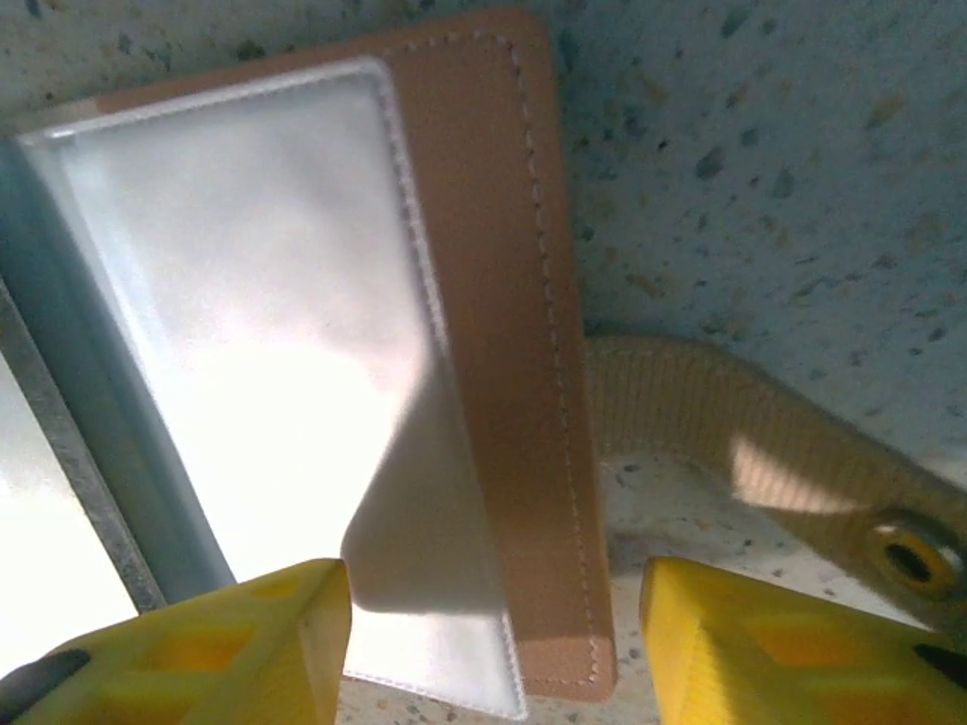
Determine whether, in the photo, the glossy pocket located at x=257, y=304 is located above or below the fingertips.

above

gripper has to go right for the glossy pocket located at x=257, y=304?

no

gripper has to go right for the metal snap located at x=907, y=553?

yes

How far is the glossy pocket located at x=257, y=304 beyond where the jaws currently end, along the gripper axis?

approx. 0.012 metres

